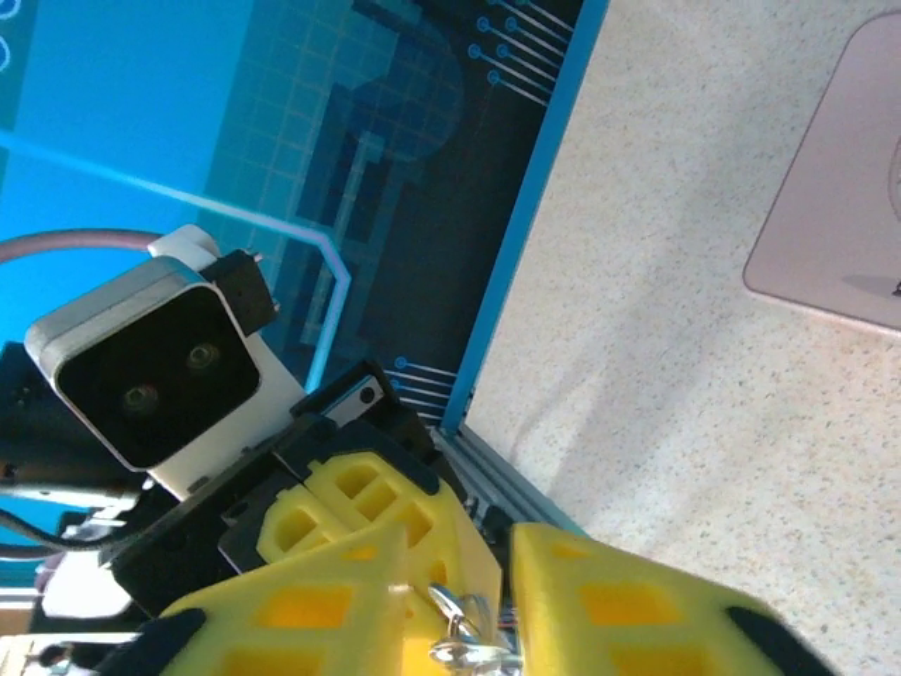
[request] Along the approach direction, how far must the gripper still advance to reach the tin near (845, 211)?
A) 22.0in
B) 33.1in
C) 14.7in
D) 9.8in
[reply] D) 9.8in
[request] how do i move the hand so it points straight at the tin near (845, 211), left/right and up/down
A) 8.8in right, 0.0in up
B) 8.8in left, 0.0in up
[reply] A) 8.8in right, 0.0in up
